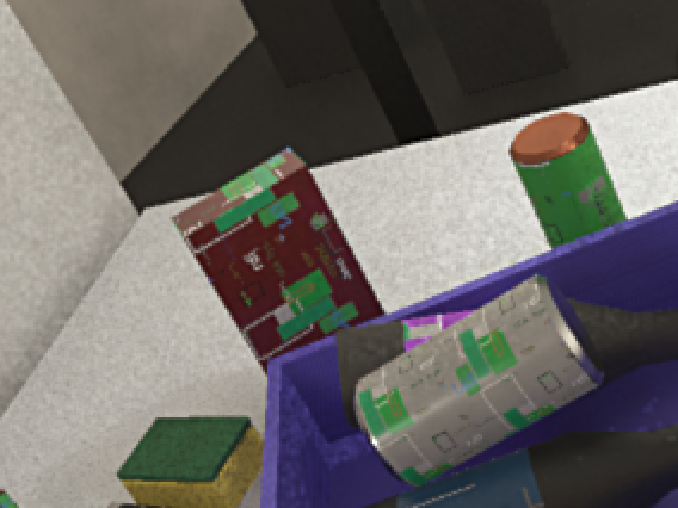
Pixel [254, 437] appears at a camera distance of 0.852 m.
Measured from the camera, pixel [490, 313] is 0.656 m away.
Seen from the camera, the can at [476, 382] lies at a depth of 0.644 m.
